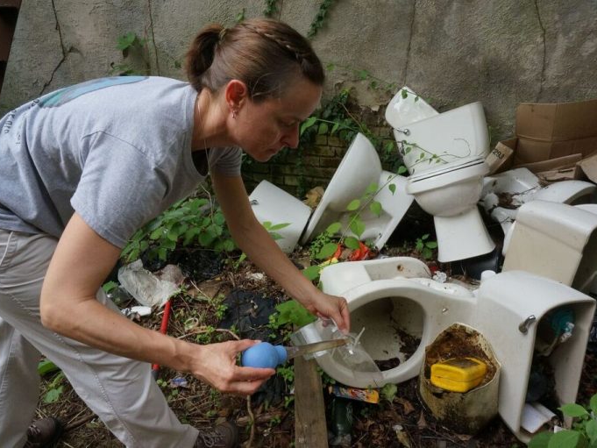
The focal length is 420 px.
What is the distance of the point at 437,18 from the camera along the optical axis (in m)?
2.47

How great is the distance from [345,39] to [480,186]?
4.29 feet

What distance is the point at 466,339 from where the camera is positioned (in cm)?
149

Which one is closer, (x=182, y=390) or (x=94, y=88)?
(x=94, y=88)

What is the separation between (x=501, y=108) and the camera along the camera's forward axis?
8.47 feet

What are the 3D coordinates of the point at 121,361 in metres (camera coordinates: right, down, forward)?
(-0.47, 0.36, 1.12)

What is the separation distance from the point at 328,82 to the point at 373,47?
0.36 metres

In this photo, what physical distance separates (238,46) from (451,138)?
5.66 feet

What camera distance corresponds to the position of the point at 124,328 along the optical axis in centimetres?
82

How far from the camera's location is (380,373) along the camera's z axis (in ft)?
5.23

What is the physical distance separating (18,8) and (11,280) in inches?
98.9

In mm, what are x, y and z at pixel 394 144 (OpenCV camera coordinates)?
(617, -514, 2694)

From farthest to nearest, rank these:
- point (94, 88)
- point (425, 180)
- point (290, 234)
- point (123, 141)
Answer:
1. point (290, 234)
2. point (425, 180)
3. point (94, 88)
4. point (123, 141)

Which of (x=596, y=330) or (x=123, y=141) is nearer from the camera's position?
(x=123, y=141)

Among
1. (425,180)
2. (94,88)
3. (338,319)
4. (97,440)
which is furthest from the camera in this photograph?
(425,180)

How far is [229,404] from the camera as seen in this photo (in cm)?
173

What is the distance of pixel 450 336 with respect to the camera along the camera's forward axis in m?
1.50

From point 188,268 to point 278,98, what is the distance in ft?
5.67

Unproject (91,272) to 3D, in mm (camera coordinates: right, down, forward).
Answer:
(-392, 91, 808)

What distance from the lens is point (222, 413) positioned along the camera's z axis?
5.59 ft

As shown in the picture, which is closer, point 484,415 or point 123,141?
point 123,141

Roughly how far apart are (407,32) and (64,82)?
2501mm

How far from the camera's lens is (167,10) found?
2.84 m
